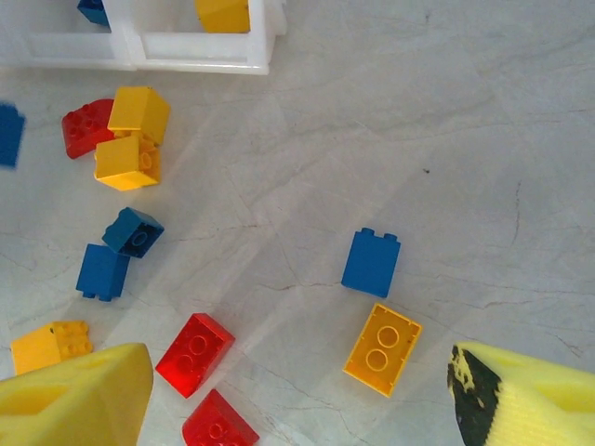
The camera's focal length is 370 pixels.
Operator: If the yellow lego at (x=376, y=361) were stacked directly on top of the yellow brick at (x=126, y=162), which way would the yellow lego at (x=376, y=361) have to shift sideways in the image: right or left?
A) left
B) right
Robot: A)
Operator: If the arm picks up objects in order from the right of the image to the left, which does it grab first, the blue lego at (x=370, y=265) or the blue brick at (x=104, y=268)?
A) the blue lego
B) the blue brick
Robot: A)
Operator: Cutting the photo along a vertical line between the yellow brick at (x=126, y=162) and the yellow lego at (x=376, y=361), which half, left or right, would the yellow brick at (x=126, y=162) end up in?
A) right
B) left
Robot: B)
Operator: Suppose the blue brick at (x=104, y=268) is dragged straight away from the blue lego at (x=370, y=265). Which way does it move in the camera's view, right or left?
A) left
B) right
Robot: A)
